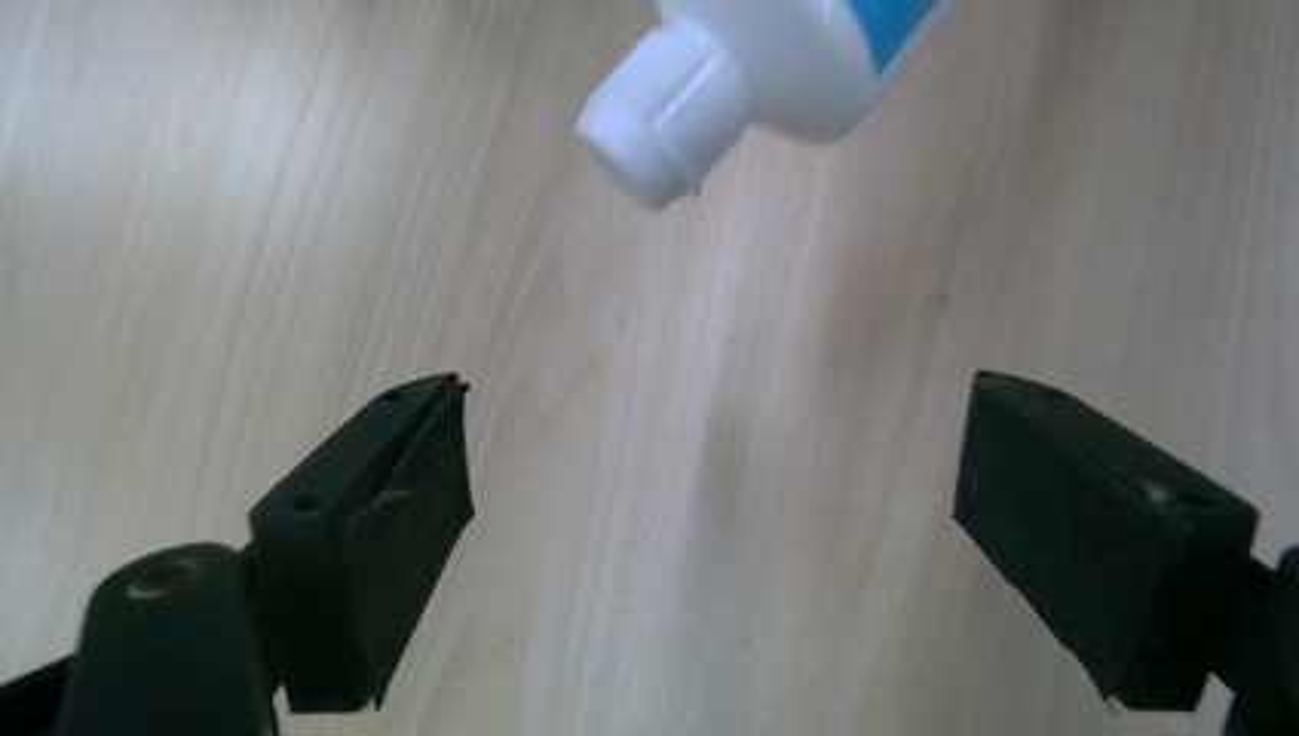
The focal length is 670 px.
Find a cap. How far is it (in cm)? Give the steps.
Location: (669, 111)
Endpoints: (614, 175), (729, 52)
Size in pixels = √((729 − 614)² + (175 − 52)²) = 168 px
True size ≈ 2.0 cm
Distance from the camera = focal length × true size ÷ size in pixels = 670 × 2.0 ÷ 168 = 8.0 cm
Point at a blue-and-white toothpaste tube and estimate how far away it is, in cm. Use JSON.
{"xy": [785, 65], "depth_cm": 7.6}
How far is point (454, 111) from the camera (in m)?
0.220
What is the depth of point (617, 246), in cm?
19.8
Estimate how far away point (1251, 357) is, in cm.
15.2
